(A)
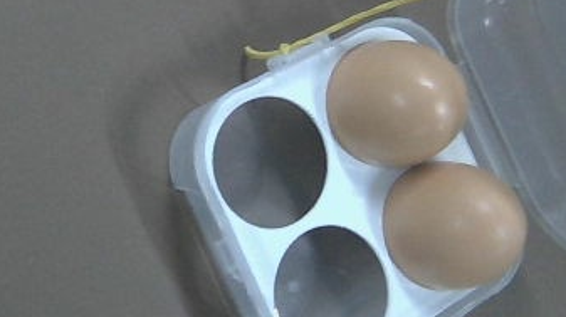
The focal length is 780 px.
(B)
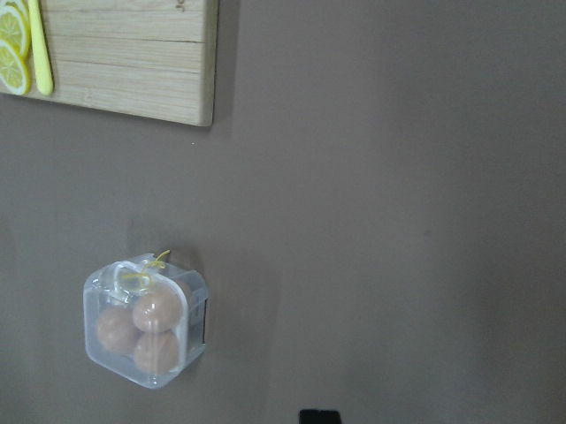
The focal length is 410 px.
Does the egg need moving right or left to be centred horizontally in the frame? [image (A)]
Left
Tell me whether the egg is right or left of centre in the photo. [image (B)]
Left
